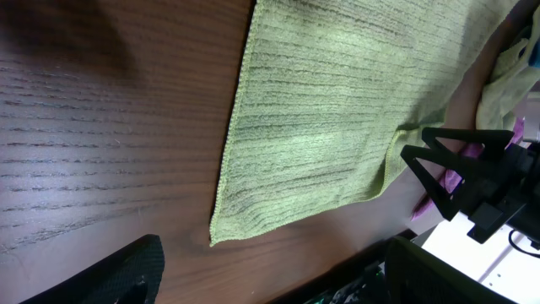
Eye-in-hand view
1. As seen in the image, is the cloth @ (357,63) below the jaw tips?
No.
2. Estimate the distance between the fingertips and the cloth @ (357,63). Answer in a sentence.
The cloth @ (357,63) is 0.162 m away.
